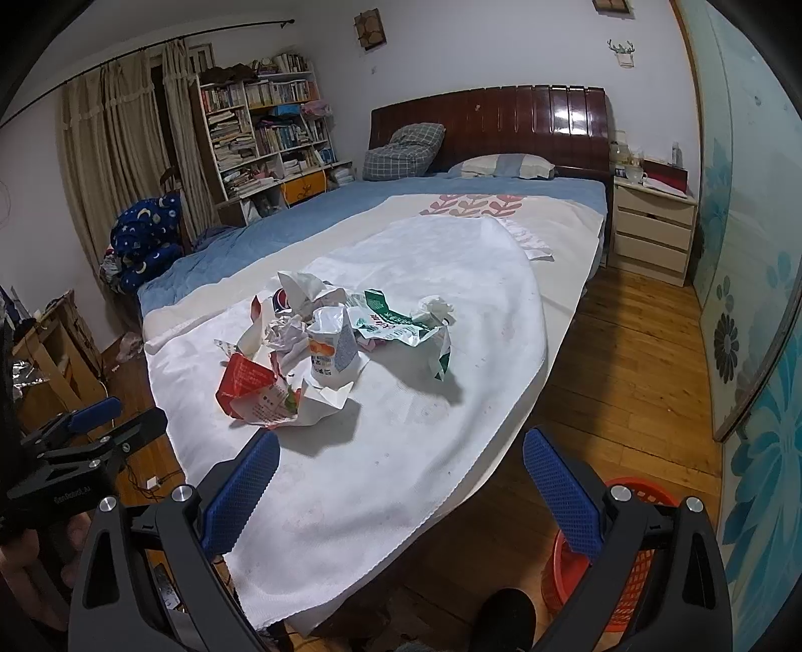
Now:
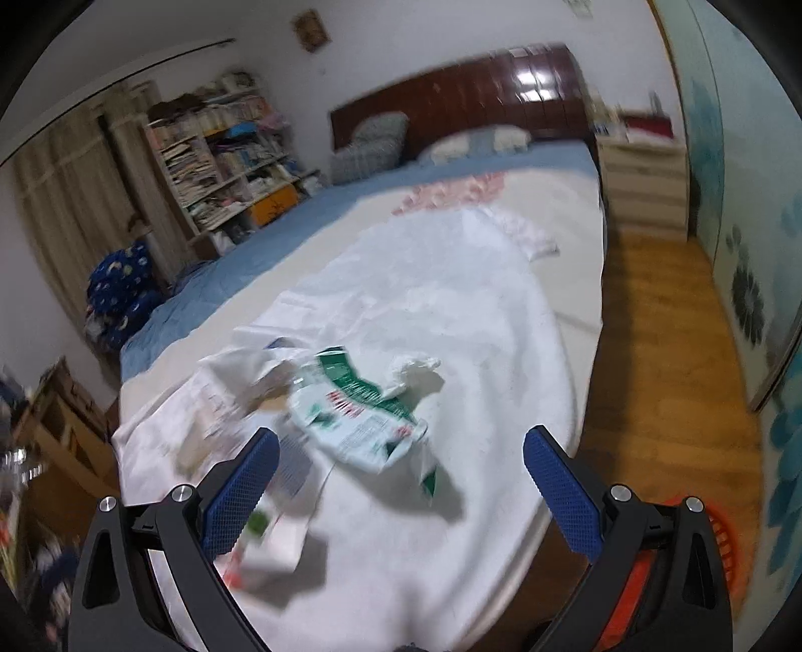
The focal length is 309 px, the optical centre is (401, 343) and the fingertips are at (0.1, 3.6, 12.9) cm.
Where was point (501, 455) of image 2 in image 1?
[492, 371]
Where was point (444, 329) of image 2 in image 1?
[458, 294]
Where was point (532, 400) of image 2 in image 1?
[516, 344]
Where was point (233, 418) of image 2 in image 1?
[294, 319]
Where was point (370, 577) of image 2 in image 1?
[390, 434]
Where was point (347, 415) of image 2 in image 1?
[385, 327]
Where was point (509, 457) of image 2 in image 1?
[497, 374]
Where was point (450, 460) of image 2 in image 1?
[455, 367]
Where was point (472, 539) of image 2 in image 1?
[467, 418]
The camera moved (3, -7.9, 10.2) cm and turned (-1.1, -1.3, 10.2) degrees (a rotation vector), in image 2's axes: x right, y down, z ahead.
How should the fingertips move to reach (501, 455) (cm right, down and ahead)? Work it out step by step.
Match in image 1: (492, 371)
Lens distortion: too large to triangulate
Estimated depth ≈ 21.0 cm
Right of the camera ≈ 7.4 cm
Down from the camera ≈ 8.2 cm
Offset = (right, down, depth) − fingertips = (7.4, 8.2, 21.0) − (0.1, 3.6, 12.9) = (7.3, 4.6, 8.1) cm
If I closed now, would that point be between the fingertips? no
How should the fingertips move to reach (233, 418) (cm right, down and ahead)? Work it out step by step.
Match in image 1: (294, 319)
Lens distortion: too large to triangulate
Estimated depth ≈ 24.6 cm
Right of the camera ≈ -15.2 cm
Down from the camera ≈ 6.7 cm
Offset = (right, down, depth) − fingertips = (-15.2, 6.7, 24.6) − (0.1, 3.6, 12.9) = (-15.3, 3.1, 11.7) cm
If I closed now, would that point be between the fingertips? no
